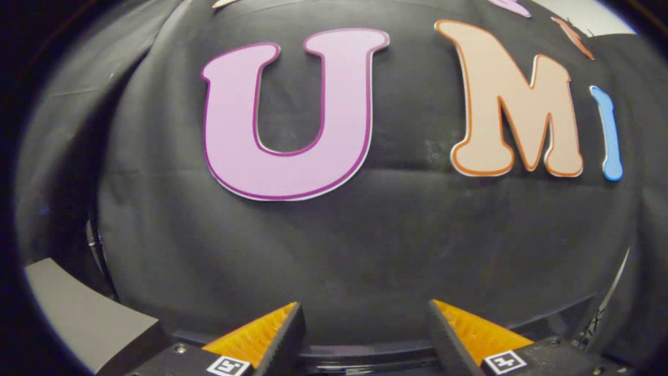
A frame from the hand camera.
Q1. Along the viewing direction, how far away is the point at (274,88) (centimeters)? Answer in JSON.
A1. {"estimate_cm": 32.4}

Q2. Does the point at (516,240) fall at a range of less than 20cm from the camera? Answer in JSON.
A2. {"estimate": false}

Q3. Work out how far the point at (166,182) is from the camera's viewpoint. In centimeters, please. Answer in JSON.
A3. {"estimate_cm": 34.0}

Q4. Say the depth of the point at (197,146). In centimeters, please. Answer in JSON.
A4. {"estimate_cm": 33.6}

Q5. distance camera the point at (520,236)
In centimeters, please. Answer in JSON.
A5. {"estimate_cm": 30.1}

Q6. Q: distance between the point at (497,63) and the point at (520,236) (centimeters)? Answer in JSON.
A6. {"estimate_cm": 34.5}

